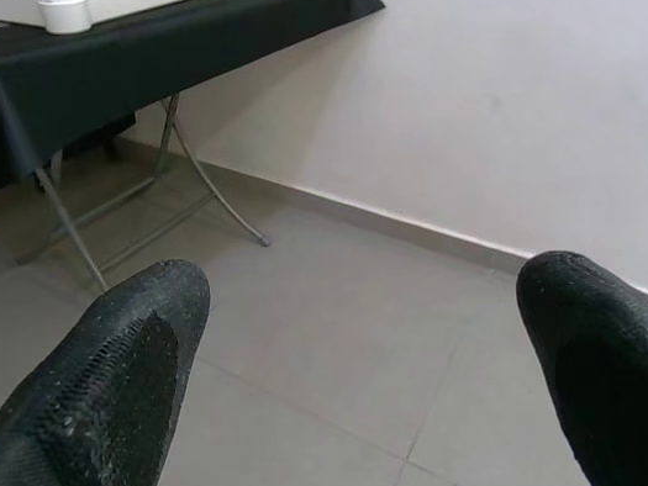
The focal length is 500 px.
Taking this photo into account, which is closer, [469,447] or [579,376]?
[579,376]

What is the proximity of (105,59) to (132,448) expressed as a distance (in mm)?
628

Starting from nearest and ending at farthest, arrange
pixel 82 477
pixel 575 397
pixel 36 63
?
pixel 82 477 → pixel 575 397 → pixel 36 63

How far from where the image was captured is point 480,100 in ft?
3.515

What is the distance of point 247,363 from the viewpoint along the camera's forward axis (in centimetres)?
102.8

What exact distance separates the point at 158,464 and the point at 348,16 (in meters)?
1.096

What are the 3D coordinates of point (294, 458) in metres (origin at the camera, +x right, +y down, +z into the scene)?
(-0.051, 0.371, 0.878)

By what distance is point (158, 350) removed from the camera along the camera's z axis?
7.6 centimetres

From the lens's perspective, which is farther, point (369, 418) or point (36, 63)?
point (369, 418)

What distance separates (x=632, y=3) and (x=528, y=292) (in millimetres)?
996

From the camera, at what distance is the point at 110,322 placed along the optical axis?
0.071 m

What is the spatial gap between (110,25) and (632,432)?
69.2 cm

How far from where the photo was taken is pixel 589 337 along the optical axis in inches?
3.00

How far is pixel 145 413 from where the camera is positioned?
72mm

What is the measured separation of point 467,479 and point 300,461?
0.282 meters

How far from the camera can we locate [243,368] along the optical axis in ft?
3.344

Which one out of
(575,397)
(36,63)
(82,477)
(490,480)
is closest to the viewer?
(82,477)

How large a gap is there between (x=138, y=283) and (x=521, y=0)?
103.9cm

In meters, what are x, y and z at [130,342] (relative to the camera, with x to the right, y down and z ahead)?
(-0.027, 0.014, 0.070)

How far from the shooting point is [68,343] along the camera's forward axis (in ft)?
0.224

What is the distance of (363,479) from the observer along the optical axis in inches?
33.71

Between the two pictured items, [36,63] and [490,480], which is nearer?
[36,63]

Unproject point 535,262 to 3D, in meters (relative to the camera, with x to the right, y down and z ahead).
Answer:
(0.041, 0.004, 0.097)
